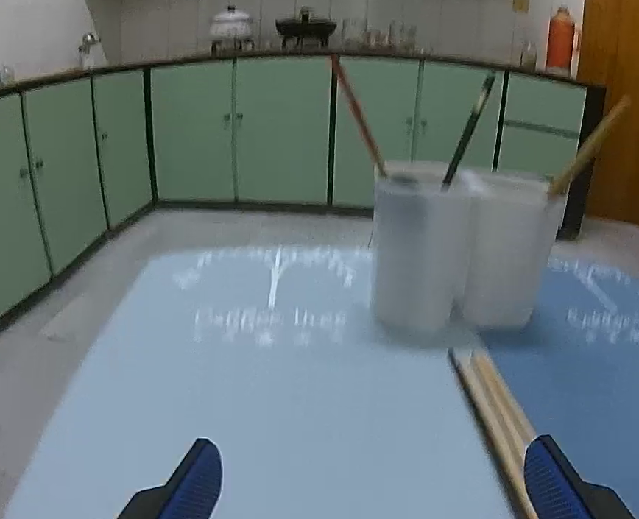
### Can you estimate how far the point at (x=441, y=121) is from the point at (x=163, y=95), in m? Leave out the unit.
1.313

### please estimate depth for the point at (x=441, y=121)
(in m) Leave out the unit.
1.847

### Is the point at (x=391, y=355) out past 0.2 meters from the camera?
Yes.

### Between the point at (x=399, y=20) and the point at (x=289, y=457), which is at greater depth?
point at (x=399, y=20)

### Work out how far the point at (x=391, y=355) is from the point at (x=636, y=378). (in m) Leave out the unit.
0.211

